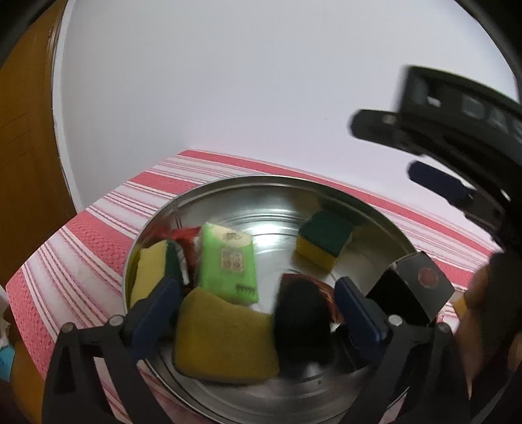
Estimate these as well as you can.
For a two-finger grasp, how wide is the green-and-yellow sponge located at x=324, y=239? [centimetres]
5.2

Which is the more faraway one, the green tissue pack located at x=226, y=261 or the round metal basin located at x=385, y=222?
round metal basin

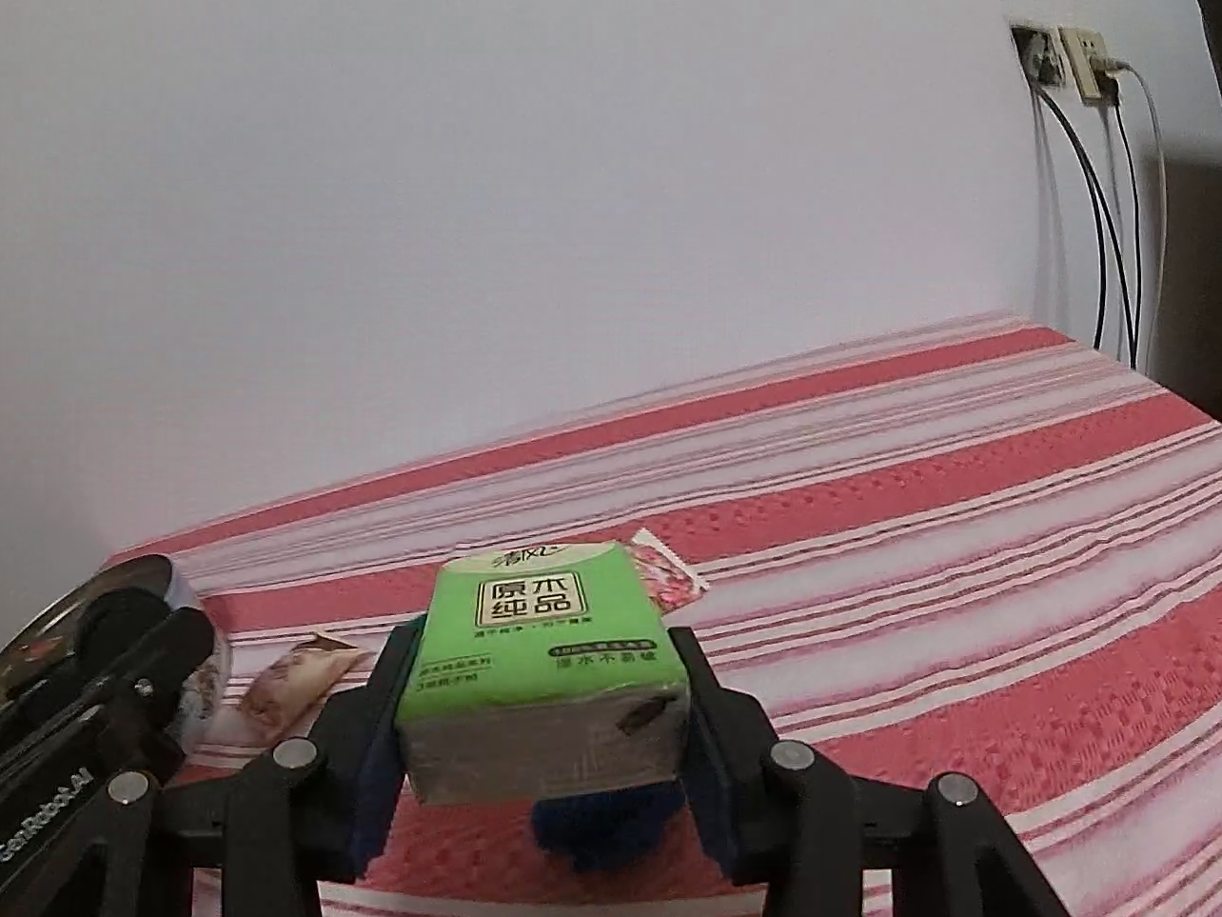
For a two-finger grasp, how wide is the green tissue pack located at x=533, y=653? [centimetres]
4.6

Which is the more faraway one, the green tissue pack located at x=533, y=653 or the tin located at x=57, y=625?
tin

